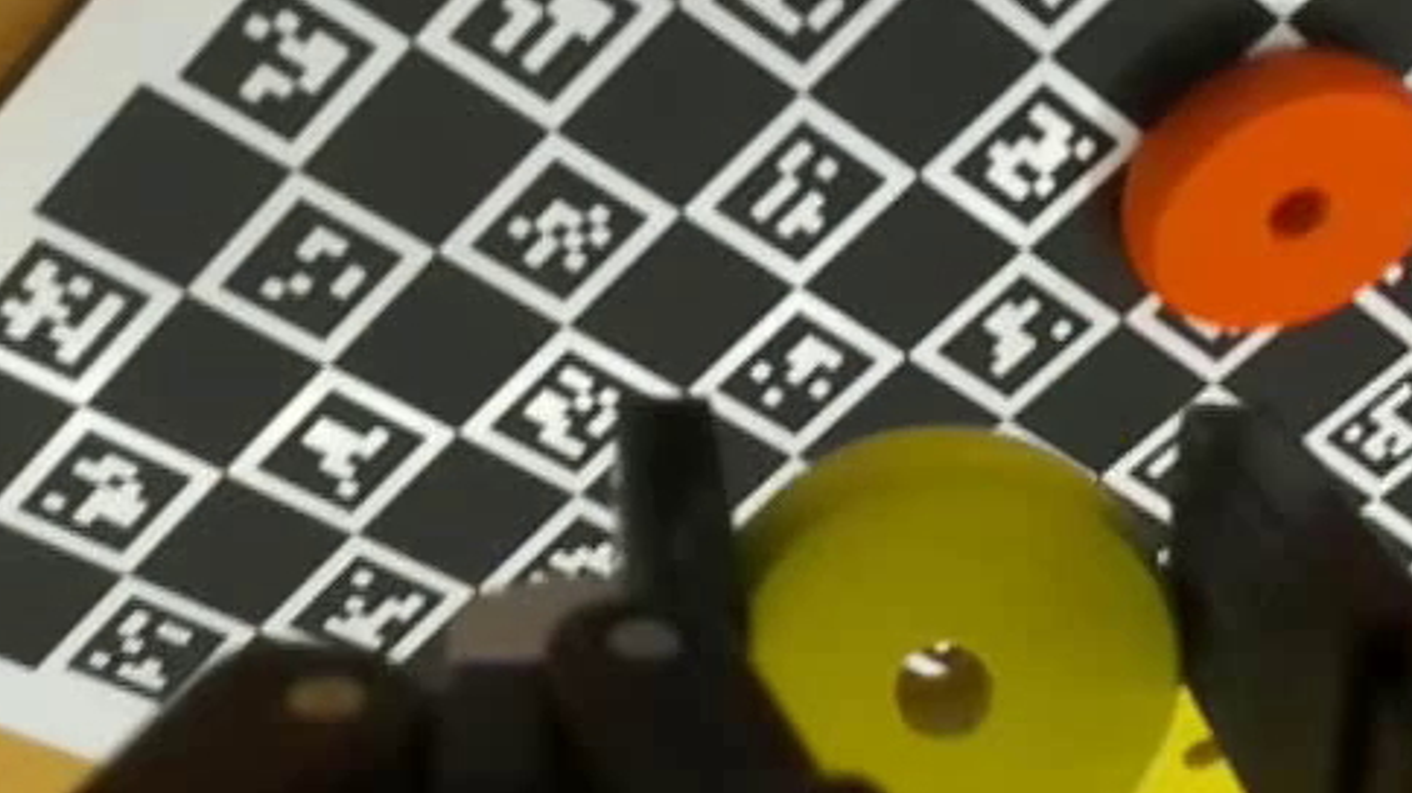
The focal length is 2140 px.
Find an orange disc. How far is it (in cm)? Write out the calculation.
Pixel: (1220, 214)
Endpoints: (1164, 306), (1397, 73)
Size in pixels = √((1397 − 1164)² + (306 − 73)²) = 330 px
Actual size ≈ 3.7 cm
Depth = focal length × actual size ÷ size in pixels = 2140 × 3.7 ÷ 330 = 24.0 cm
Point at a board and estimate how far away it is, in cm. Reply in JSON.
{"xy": [503, 59], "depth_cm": 22.6}
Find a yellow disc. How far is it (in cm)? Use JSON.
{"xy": [867, 672], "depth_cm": 15.9}
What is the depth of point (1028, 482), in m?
0.16
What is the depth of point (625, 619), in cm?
12.8
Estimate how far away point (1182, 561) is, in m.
0.17
